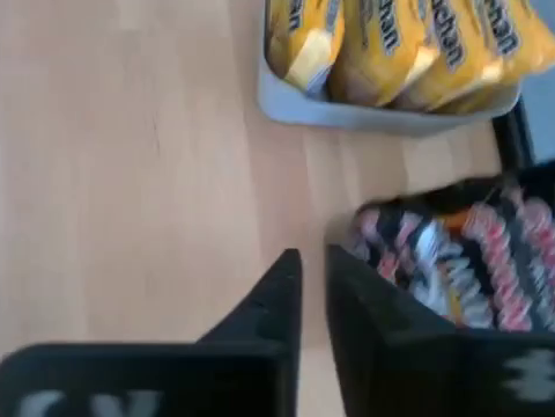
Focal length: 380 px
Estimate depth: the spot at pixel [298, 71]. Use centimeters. 24.8cm
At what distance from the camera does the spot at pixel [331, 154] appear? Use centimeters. 32.9cm
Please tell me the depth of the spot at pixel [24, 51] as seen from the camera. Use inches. 11.3in
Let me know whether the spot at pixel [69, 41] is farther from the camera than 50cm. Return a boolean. False
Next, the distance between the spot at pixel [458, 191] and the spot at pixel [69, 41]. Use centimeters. 31.8cm
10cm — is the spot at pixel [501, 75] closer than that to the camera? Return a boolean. False
